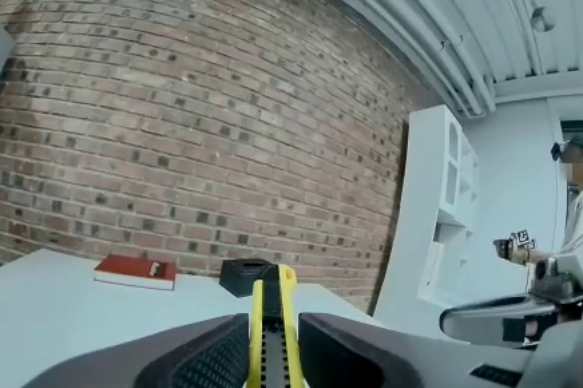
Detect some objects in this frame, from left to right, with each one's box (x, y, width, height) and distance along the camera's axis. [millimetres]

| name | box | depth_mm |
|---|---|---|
| red book | [94, 254, 83, 36] | 502 |
| black box | [219, 258, 52, 39] | 629 |
| white shelf unit | [374, 106, 106, 227] | 1334 |

